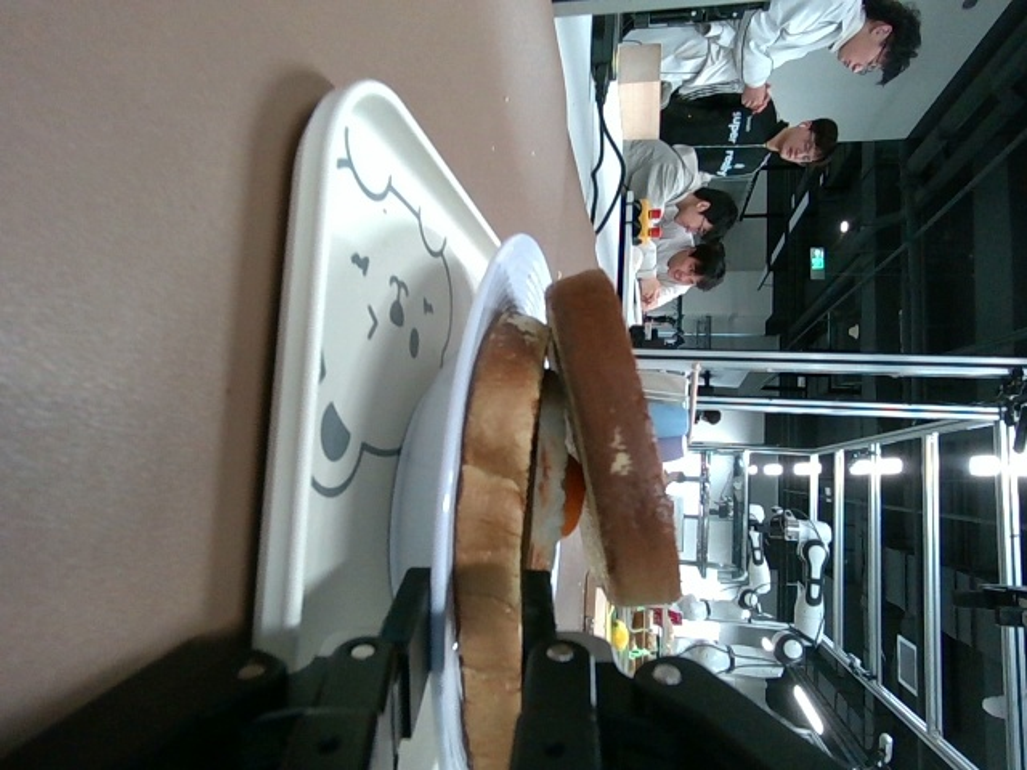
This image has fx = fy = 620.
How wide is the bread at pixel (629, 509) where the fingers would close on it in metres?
0.022

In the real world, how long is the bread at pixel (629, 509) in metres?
0.102

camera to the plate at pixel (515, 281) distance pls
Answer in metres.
0.224

